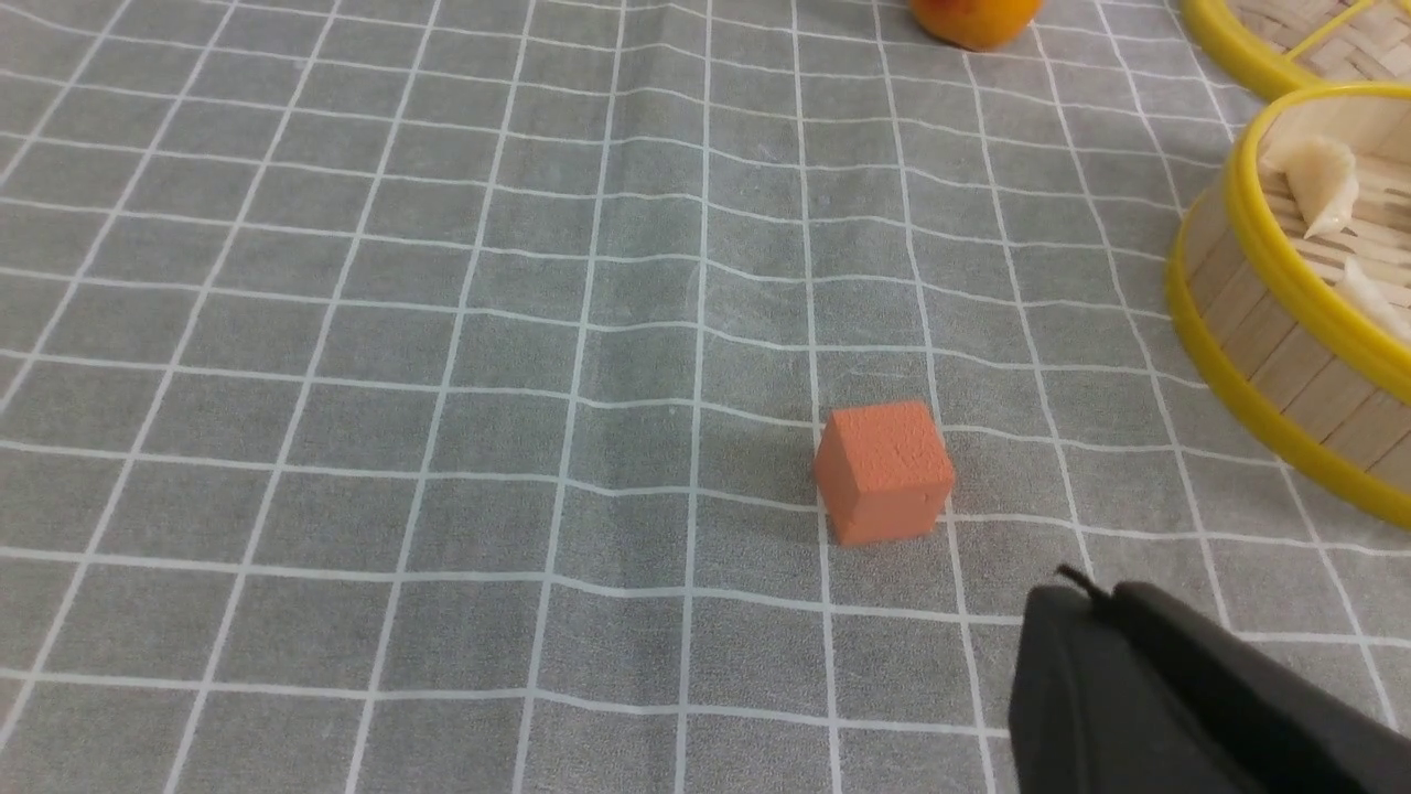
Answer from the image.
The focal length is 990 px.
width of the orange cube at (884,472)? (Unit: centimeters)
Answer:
approx. 4.9 centimeters
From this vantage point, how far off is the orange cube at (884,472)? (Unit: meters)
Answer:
approx. 0.336 meters
